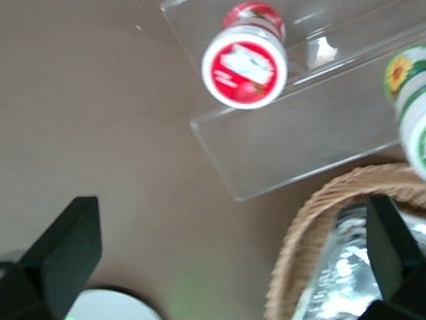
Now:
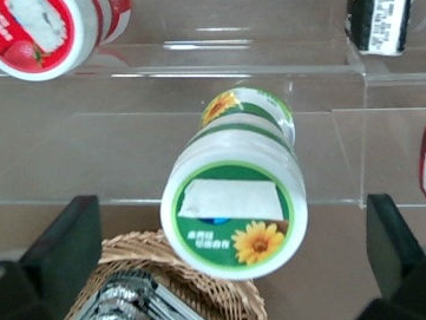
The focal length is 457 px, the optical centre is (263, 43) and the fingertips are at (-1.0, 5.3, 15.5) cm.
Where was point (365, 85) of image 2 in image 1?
out of view
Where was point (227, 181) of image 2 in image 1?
out of view
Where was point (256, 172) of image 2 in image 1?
out of view
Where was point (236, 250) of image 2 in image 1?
out of view
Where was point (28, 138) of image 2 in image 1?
[263, 144]
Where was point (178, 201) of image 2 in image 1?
[420, 149]
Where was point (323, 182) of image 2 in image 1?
out of view
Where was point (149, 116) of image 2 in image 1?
[342, 96]
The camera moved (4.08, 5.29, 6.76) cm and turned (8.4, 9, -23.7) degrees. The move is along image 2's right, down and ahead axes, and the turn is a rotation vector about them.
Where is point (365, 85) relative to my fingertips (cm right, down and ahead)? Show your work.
Match in image 1: out of view, so can't triangulate
Depth by eye ≈ 24.8 cm
Right of the camera = (x - centre x) · depth / focal length = (365 - 263) · 24.8 / 457 = 5.5 cm
Down from the camera = (y - centre y) · depth / focal length = (85 - 43) · 24.8 / 457 = 2.3 cm
From the fingertips = (right, down, depth) - fingertips = (5.5, 2.3, 24.8) - (-1.0, 5.3, 15.5) = (6.5, -3.0, 9.3) cm
Between the fingers? no
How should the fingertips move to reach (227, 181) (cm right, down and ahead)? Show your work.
Match in image 1: out of view, so can't triangulate
Depth by eye ≈ 16.5 cm
Right of the camera = (x - centre x) · depth / focal length = (227 - 263) · 16.5 / 457 = -1.3 cm
Down from the camera = (y - centre y) · depth / focal length = (181 - 43) · 16.5 / 457 = 5.0 cm
From the fingertips = (right, down, depth) - fingertips = (-1.3, 5.0, 16.5) - (-1.0, 5.3, 15.5) = (-0.3, -0.3, 1.0) cm
Between the fingers? maybe
